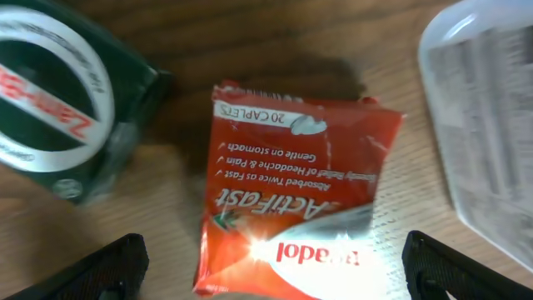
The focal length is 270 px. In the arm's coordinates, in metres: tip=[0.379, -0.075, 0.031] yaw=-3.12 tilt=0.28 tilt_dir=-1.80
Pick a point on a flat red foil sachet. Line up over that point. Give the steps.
Flat red foil sachet: at (291, 192)
Going straight down, the gripper lands at: (264, 238)
Error right in the picture ≈ 0.009 m
Error up in the picture ≈ 0.019 m
Picture right, in the arm's axes = (cos(yaw), sin(yaw)) = (cos(-3.12), sin(-3.12)) = (-1.000, -0.022)
Picture up, in the arm's axes = (-sin(yaw), cos(yaw)) = (0.022, -1.000)
Move = error right · picture right + error up · picture up = 0.009 · (-1.000, -0.022) + 0.019 · (0.022, -1.000) = (-0.009, -0.019) m
Target = tip + move = (0.379, -0.075) + (-0.009, -0.019) = (0.370, -0.094) m
Distance to move = √((-0.009)² + (-0.019)²) = 0.021 m
Lined up to begin with (within 0.02 m)? 0.021 ≥ 0.02, so no
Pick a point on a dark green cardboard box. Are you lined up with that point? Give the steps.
Dark green cardboard box: at (75, 99)
Going straight down, the gripper lands at: (264, 238)
Error right in the picture ≈ -0.067 m
Error up in the picture ≈ 0.050 m
Picture right, in the arm's axes = (cos(yaw), sin(yaw)) = (cos(-3.12), sin(-3.12)) = (-1.000, -0.022)
Picture up, in the arm's axes = (-sin(yaw), cos(yaw)) = (0.022, -1.000)
Move = error right · picture right + error up · picture up = -0.067 · (-1.000, -0.022) + 0.050 · (0.022, -1.000) = (0.068, -0.049) m
Target = tip + move = (0.379, -0.075) + (0.068, -0.049) = (0.447, -0.124) m
Distance to move = √(0.068² + (-0.049)²) = 0.084 m
Lined up (within 0.02 m)? 0.084 ≥ 0.02, so no
